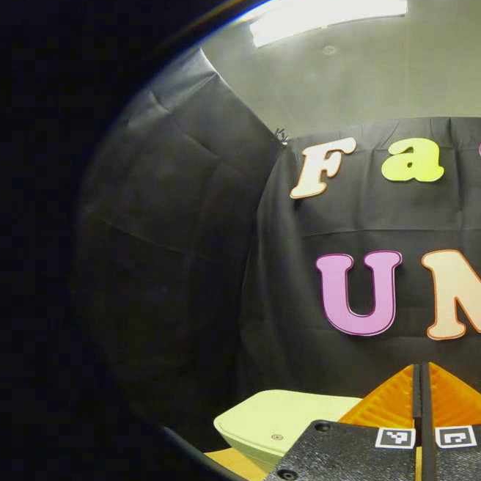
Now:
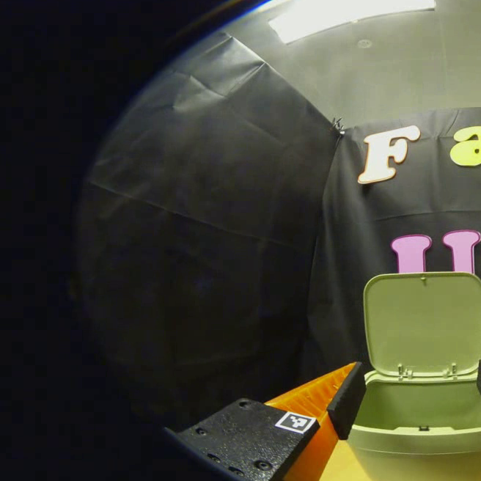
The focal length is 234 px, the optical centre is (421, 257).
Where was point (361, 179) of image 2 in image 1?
[293, 193]
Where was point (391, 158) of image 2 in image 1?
[324, 172]
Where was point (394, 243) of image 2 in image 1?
[319, 262]
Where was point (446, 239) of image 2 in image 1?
[367, 259]
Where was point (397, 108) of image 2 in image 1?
[347, 118]
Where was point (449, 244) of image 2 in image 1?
[370, 265]
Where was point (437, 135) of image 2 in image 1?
[373, 147]
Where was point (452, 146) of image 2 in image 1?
[385, 159]
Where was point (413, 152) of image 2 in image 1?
[346, 166]
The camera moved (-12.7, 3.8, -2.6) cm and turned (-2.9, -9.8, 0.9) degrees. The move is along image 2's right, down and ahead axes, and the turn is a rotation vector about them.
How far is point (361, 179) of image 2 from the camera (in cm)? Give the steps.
Same point in image 1: (293, 193)
Lens distortion: too large to triangulate
Depth ~ 88.9 cm
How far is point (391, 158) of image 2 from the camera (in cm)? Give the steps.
Same point in image 1: (324, 172)
Lens distortion: too large to triangulate
Depth ~ 87.6 cm
